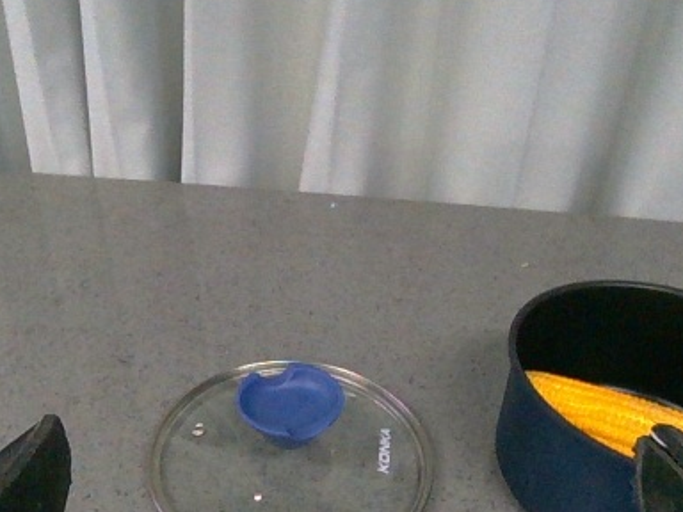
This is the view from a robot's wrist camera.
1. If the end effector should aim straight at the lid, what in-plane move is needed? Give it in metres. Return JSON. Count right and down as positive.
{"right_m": -0.003, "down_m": 0.229}
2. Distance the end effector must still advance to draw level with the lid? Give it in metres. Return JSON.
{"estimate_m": 0.238}
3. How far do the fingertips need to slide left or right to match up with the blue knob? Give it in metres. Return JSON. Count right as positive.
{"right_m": -0.005}
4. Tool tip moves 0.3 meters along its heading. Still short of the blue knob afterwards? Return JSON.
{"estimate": false}
